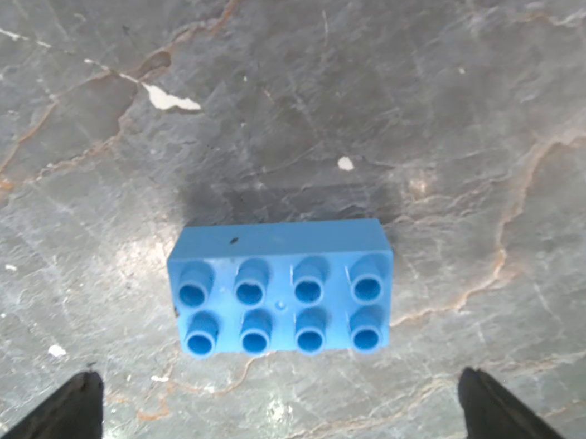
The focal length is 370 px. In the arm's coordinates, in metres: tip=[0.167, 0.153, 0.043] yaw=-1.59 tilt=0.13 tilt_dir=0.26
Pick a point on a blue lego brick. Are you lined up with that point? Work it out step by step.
Blue lego brick: at (273, 287)
Going straight down, the gripper lands at: (287, 348)
Error right in the picture ≈ -0.004 m
Error up in the picture ≈ 0.019 m
Picture right, in the arm's axes = (cos(yaw), sin(yaw)) = (cos(-1.59), sin(-1.59)) = (-0.019, -1.000)
Picture up, in the arm's axes = (-sin(yaw), cos(yaw)) = (1.000, -0.019)
Move = error right * picture right + error up * picture up = -0.004 * (-0.019, -1.000) + 0.019 * (1.000, -0.019) = (0.019, 0.004) m
New position = tip + move = (0.167, 0.153) + (0.019, 0.004) = (0.186, 0.157) m
Length of the move = sqrt(0.019^2 + 0.004^2) = 0.019 m
Lined up (within 0.02 m)? 0.019 < 0.02, so yes
